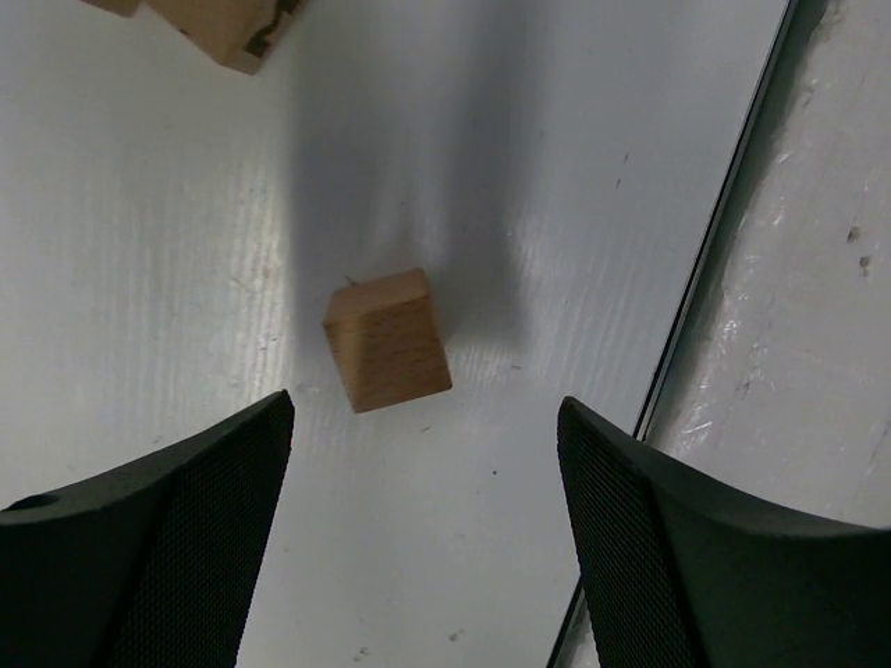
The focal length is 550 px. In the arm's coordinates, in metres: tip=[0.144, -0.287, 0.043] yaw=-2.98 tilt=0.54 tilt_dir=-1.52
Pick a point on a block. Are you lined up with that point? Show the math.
Block: at (382, 330)
Going straight down, the gripper lands at: (421, 390)
Offset right in the image ≈ -0.011 m
Offset up in the image ≈ 0.019 m
Image right, in the arm's axes = (cos(yaw), sin(yaw)) = (cos(-2.98), sin(-2.98)) = (-0.987, -0.161)
Image up, in the arm's axes = (-sin(yaw), cos(yaw)) = (0.161, -0.987)
Move = offset right * image right + offset up * image up = -0.011 * (-0.987, -0.161) + 0.019 * (0.161, -0.987) = (0.014, -0.017) m
Target = tip + move = (0.144, -0.287) + (0.014, -0.017) = (0.158, -0.304) m
Length of the move = sqrt(0.014^2 + (-0.017)^2) = 0.022 m
Lined up (within 0.02 m)? 0.022 >= 0.02, so no
